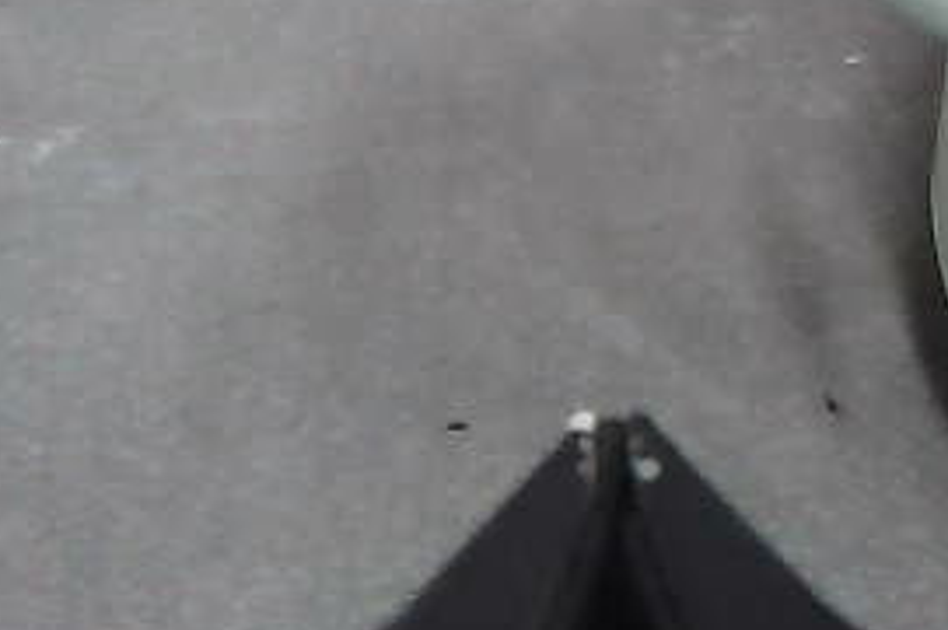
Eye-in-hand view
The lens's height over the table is 21.6 cm.
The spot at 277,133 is 0.0 cm above the table.
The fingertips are 11.9 cm off the table.
